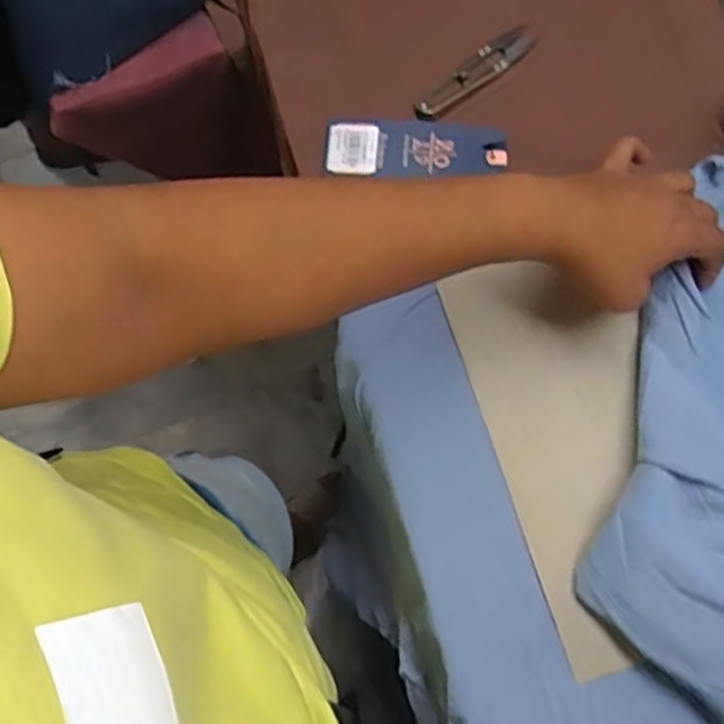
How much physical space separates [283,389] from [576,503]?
101.8 centimetres

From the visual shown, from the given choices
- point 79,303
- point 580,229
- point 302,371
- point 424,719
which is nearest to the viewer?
point 79,303

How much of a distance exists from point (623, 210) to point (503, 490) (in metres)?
0.181

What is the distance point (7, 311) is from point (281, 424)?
4.085 ft

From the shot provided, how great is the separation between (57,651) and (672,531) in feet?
1.089

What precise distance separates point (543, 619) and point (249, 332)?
0.819ft

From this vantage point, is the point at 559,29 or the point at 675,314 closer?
the point at 675,314

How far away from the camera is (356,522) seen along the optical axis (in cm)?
72.9

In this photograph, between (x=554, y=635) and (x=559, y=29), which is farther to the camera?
(x=559, y=29)

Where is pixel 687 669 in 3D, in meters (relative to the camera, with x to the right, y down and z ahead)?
(0.171, 0.162, 0.392)

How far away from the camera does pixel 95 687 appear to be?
18.3 cm

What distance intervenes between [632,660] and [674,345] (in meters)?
0.186

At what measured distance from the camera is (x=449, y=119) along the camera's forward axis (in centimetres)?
50.9

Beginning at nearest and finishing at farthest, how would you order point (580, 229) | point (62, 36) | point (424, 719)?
point (580, 229) < point (424, 719) < point (62, 36)

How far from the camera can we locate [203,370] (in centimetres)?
134.7

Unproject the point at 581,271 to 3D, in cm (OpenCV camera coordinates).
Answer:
(11.5, -4.7, 39.2)

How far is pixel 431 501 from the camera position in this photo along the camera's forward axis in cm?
46.2

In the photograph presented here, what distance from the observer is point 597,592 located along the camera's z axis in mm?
422

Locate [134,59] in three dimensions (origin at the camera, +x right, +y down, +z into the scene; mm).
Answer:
(-168, -223, 550)

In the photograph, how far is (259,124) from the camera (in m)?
0.555

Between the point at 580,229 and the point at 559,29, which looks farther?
the point at 559,29

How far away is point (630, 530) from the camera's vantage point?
41.1 cm

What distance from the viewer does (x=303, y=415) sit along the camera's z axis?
4.827ft
